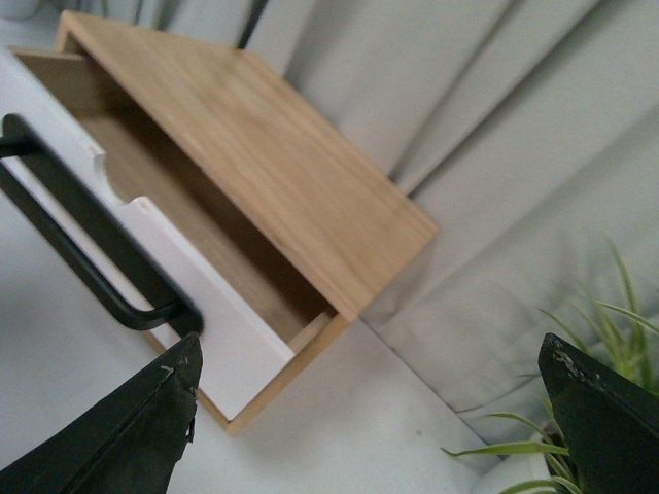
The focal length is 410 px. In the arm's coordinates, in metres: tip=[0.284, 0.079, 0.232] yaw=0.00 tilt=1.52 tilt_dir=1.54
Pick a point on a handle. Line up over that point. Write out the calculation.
Handle: pixel (70, 251)
Where the gripper would land: below the picture
Gap right in the picture ≈ -0.101 m
Gap up in the picture ≈ 0.129 m
Picture right, in the arm's axes = (cos(yaw), sin(yaw)) = (cos(0.00), sin(0.00)) = (1.000, 0.000)
Picture up, in the arm's axes = (-sin(yaw), cos(yaw)) = (0.000, 1.000)
Move = gap right × picture right + gap up × picture up = -0.101 × (1.000, 0.000) + 0.129 × (0.000, 1.000) = (-0.101, 0.129) m
Target = tip + move = (0.284, 0.079) + (-0.101, 0.129) = (0.183, 0.208) m
Distance to move = √((-0.101)² + 0.129²) = 0.164 m
Lined up before moving (within 0.02 m)? 0.164 ≥ 0.02, so no
